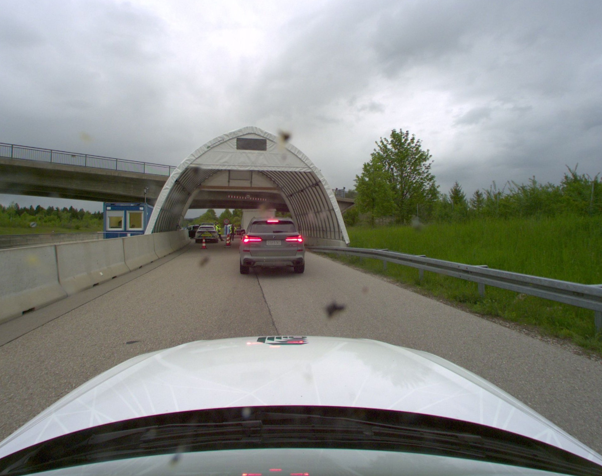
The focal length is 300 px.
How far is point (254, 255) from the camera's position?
8.58 meters

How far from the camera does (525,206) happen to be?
1563 cm

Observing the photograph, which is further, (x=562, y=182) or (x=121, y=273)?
(x=562, y=182)

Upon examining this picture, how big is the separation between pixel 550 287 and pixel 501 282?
0.78 m

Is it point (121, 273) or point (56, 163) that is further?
point (56, 163)

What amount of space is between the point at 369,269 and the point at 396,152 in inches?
947

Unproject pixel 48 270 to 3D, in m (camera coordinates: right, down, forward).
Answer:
(-5.22, 0.67, 5.95)

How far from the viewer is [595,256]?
6.51m

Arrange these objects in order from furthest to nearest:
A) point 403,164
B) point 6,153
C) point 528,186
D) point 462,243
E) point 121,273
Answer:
1. point 403,164
2. point 6,153
3. point 528,186
4. point 462,243
5. point 121,273

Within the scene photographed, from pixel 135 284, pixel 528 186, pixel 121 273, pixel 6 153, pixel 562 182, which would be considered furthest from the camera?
pixel 6 153

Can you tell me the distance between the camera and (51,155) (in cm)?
2379

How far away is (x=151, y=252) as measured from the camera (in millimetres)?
12739

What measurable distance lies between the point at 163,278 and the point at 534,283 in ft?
26.7

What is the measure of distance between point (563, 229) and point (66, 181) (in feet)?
110

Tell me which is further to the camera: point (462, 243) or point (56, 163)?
point (56, 163)

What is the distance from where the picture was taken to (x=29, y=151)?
22.9 meters

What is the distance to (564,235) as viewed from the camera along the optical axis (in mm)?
8817

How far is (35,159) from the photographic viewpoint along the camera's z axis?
23228mm

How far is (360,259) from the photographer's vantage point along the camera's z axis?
40.0 ft

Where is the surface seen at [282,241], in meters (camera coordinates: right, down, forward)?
(-0.54, 0.09, 8.56)

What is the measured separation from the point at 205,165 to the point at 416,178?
24.8 meters

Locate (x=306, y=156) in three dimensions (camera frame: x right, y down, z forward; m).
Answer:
(0.28, -4.46, 16.61)

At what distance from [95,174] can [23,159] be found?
200 inches
